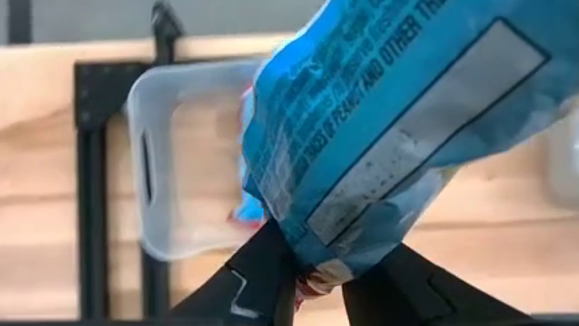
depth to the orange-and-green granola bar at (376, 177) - no orange-and-green granola bar in this image
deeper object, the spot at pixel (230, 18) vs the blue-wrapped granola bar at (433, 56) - the spot at pixel (230, 18)
